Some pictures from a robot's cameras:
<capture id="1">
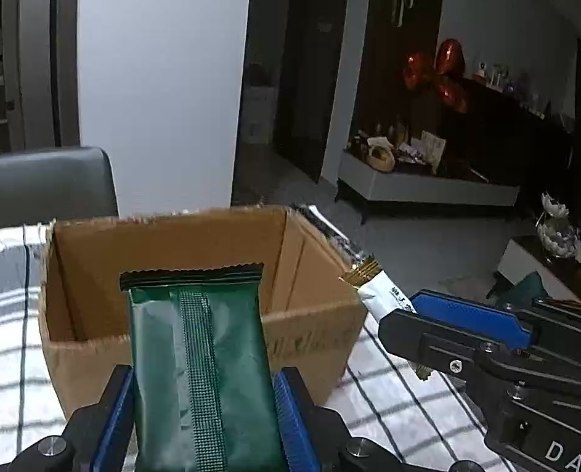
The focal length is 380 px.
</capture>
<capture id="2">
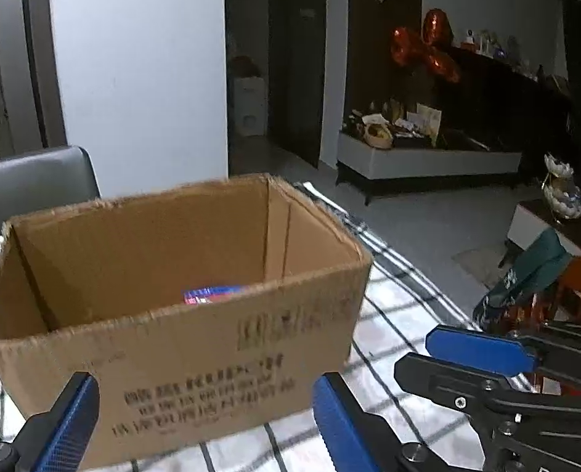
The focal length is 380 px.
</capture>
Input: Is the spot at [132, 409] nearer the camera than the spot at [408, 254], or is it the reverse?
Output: The spot at [132, 409]
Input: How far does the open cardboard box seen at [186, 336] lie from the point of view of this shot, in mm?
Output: 185 mm
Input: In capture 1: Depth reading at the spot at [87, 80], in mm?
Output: 1069 mm
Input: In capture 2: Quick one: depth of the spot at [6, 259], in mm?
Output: 205 mm
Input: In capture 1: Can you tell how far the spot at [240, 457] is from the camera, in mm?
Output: 97 mm
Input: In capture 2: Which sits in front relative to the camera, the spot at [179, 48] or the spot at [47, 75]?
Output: The spot at [47, 75]
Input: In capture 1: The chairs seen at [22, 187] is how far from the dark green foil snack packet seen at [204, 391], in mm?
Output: 638 mm
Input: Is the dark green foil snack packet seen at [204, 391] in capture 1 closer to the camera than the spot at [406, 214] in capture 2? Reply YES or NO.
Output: YES
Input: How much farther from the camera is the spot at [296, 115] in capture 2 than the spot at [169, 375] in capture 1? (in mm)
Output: 2974 mm
